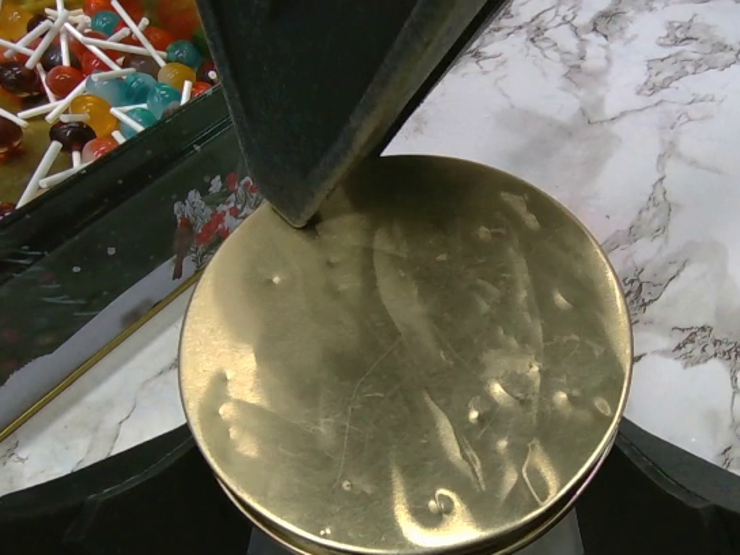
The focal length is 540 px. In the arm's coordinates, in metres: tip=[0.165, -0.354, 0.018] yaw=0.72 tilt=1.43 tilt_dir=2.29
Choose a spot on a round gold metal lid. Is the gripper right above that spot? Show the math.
Round gold metal lid: at (406, 366)
Where the gripper would land: (415, 400)
Error right in the picture ~ -0.001 m
Error up in the picture ~ -0.019 m (measured in the arm's xy plane; from this camera angle, the point appears above the landing spot)
Picture right, in the arm's axes = (cos(yaw), sin(yaw)) = (cos(0.72), sin(0.72)) = (0.752, 0.659)
Picture up, in the arm's axes = (-sin(yaw), cos(yaw)) = (-0.659, 0.752)
Move = error right * picture right + error up * picture up = -0.001 * (0.752, 0.659) + (-0.019) * (-0.659, 0.752) = (0.012, -0.015) m
New position = tip + move = (0.165, -0.354) + (0.012, -0.015) = (0.177, -0.369) m
Length of the move = sqrt(0.012**2 + (-0.015)**2) = 0.019 m
Lined up (within 0.02 m)? 0.019 < 0.02, so yes
